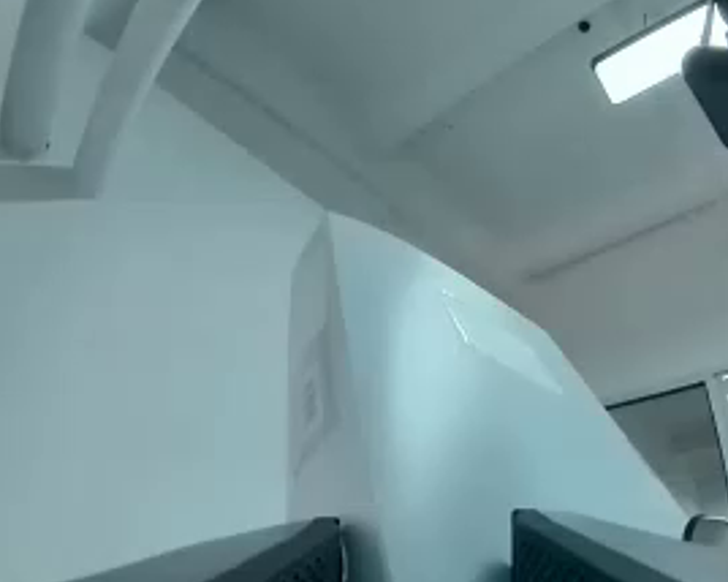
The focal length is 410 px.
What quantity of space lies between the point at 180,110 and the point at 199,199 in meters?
0.339

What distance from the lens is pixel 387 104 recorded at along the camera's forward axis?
200.9cm

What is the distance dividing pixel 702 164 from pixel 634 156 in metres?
0.444

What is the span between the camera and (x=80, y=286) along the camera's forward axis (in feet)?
2.951

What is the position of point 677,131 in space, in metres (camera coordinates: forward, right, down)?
(1.786, 1.672, -0.915)

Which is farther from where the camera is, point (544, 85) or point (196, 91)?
point (544, 85)

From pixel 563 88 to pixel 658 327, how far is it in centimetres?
148.6

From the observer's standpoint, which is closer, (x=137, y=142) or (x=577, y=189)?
(x=137, y=142)

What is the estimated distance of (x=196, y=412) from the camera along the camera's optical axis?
97.9 cm

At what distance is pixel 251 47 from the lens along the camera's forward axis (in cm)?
176.7

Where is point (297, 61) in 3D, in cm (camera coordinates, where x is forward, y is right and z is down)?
(190.7, -34.6, -112.2)

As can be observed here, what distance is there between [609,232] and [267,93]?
88.15 inches

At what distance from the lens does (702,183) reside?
1965 millimetres

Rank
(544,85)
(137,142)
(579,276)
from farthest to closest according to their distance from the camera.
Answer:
1. (579,276)
2. (544,85)
3. (137,142)

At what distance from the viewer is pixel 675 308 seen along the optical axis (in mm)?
2023

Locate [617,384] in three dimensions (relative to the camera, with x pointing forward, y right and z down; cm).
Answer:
(208.5, 148.8, 54.6)

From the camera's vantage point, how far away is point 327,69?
191.6cm

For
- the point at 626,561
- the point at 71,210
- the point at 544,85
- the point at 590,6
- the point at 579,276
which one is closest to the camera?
the point at 626,561

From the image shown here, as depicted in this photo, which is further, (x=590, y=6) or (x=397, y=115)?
(x=397, y=115)

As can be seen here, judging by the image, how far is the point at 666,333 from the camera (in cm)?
199.5

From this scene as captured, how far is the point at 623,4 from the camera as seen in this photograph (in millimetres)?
1411

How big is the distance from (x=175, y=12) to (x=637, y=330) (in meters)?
2.611

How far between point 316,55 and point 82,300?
61.41 inches
